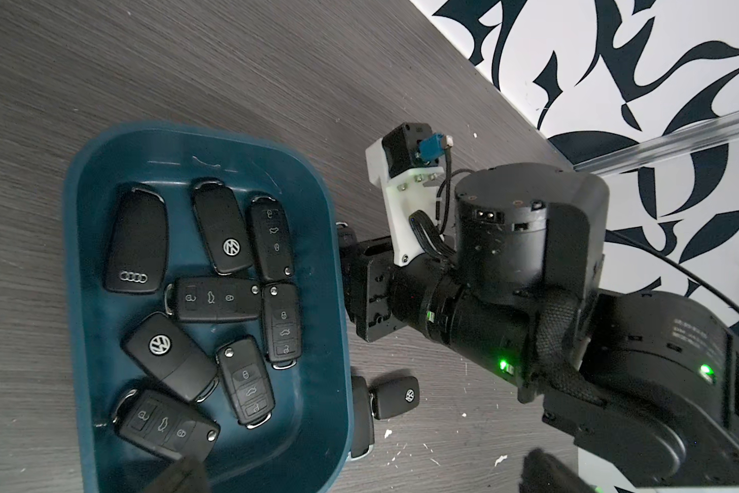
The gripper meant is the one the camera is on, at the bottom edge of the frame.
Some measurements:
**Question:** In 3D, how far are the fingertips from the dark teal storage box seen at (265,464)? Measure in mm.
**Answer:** Around 214 millimeters

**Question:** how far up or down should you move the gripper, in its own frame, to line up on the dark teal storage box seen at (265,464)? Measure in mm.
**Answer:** Down by 159 millimeters

